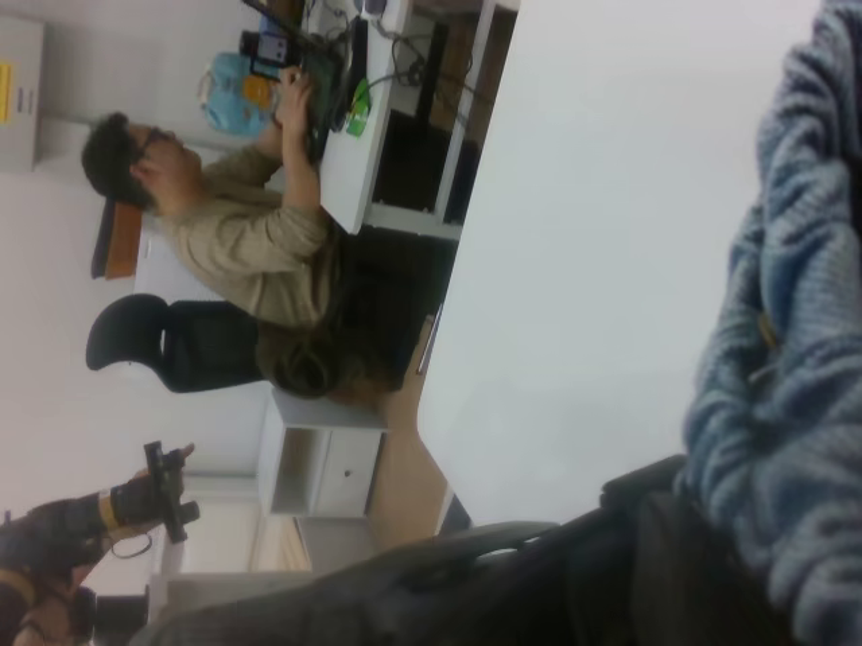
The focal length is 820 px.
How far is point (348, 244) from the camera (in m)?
1.885
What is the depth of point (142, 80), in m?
2.398
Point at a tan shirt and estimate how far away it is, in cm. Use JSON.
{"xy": [264, 255], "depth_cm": 181.7}
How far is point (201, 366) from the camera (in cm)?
215.5
